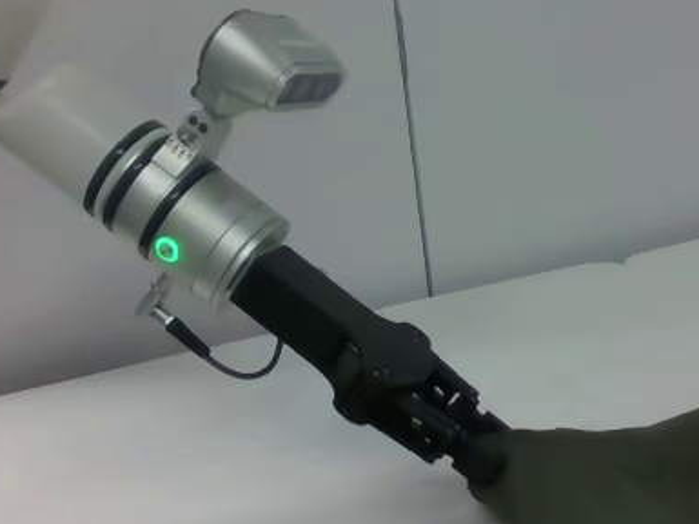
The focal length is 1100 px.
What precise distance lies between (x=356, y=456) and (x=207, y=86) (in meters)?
0.233

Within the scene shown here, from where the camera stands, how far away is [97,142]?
1.645 ft

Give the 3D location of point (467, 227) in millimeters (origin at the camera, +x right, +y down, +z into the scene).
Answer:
(96, -28, 886)

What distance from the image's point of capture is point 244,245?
50.3 cm

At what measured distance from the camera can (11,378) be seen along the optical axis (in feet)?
2.732

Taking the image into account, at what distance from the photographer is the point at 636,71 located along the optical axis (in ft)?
2.885

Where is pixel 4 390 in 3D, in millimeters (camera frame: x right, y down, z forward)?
(-255, 95, 835)

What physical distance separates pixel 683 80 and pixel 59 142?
0.571 m

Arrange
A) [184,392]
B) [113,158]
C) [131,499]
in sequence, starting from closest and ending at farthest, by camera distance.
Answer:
[113,158] → [131,499] → [184,392]

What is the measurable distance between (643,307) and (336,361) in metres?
0.358

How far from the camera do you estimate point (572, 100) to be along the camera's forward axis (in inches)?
34.35

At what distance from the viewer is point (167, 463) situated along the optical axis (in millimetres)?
652

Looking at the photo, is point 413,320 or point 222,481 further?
point 413,320

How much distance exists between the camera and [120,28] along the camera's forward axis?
769 mm

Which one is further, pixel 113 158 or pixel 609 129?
pixel 609 129

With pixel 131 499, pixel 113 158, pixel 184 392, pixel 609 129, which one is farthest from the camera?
pixel 609 129

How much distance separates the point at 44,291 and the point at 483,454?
41.1 centimetres

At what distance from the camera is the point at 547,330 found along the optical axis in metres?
0.776

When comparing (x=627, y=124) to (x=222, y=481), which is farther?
(x=627, y=124)

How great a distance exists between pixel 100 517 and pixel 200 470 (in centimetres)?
6.3

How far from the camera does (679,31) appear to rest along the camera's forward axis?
878 mm

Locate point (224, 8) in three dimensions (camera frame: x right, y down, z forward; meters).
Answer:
(-0.089, -0.180, 0.781)

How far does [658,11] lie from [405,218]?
26.1 centimetres
